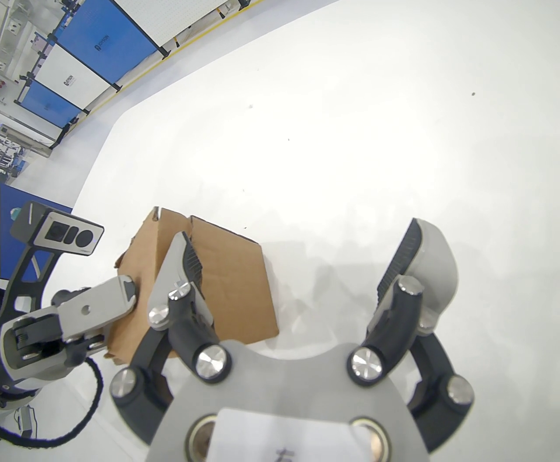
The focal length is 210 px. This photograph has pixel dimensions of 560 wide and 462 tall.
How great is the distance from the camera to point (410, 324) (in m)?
0.07

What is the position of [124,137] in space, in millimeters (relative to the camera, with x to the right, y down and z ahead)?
(-400, -214, 495)

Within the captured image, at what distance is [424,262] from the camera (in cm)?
8.2

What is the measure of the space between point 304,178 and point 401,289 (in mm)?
153

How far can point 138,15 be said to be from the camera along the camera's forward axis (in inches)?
100.96

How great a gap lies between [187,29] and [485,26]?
4.16 m

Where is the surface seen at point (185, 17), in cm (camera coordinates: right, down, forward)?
(-140.5, -282.7, 267.8)

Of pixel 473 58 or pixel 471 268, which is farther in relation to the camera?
pixel 473 58

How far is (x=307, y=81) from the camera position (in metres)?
0.27

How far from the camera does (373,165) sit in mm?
185

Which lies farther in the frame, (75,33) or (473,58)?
(75,33)

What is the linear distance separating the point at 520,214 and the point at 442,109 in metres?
0.10

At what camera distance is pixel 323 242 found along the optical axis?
179 millimetres

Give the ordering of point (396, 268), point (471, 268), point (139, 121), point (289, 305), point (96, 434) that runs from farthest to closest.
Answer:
point (139, 121), point (96, 434), point (289, 305), point (471, 268), point (396, 268)

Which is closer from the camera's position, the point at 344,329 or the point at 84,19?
the point at 344,329

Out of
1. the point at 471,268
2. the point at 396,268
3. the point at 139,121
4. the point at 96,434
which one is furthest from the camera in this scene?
the point at 139,121

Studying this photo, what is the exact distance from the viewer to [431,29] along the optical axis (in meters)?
0.21

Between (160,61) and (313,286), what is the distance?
4.45 m

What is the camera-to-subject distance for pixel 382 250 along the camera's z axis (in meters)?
0.16

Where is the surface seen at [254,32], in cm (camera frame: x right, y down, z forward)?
(-33.7, -192.5, 203.4)

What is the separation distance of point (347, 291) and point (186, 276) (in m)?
0.11

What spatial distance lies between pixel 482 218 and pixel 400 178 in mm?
59

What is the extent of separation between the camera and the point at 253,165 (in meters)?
0.25
